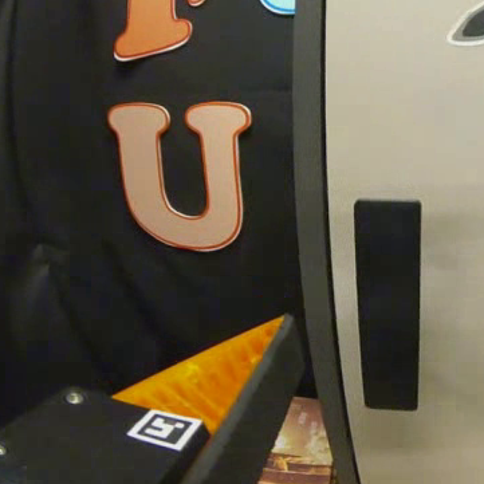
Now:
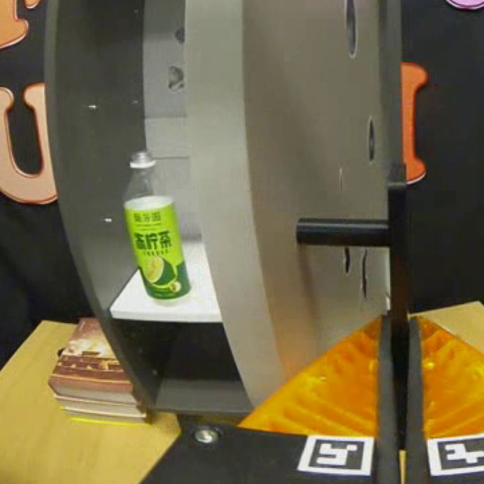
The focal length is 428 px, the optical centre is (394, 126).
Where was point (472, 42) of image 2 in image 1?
out of view
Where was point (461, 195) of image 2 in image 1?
out of view
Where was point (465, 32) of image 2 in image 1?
out of view
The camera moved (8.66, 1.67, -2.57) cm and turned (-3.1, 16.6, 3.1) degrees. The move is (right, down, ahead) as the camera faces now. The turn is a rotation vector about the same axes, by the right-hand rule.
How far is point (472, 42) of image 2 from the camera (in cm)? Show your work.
Same point in image 1: out of view, so can't triangulate
Depth by eye: about 35.9 cm
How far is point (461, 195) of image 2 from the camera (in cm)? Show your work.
Same point in image 1: out of view, so can't triangulate
Depth by eye: about 36.6 cm
